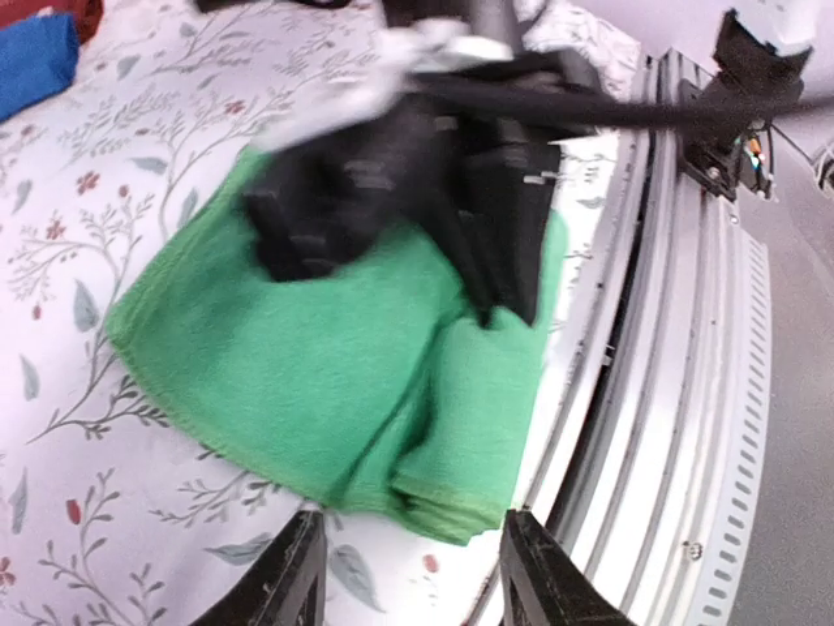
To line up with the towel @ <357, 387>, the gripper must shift left.
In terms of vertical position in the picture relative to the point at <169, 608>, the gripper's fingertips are further up.
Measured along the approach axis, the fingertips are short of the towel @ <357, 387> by 83 millimeters.
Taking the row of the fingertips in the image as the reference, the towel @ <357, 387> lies above it.
